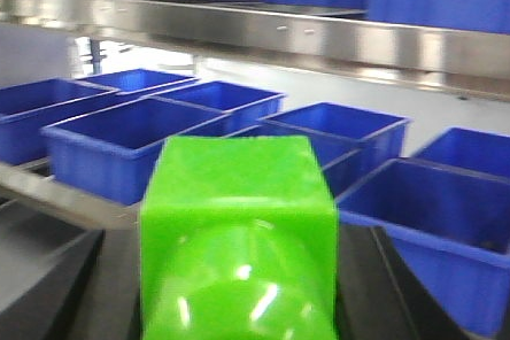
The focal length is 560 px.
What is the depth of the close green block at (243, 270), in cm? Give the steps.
Physical span ≈ 3.1 cm
Edge pixels: (141, 270), (337, 270)
Span in the image = 337 − 141 = 196 px
Distance from the camera = focal length × physical span ÷ span in the image = 560 × 3.1 ÷ 196 = 8.9 cm
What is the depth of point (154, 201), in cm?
9.2
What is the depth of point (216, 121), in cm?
175.9
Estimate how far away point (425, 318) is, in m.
0.087
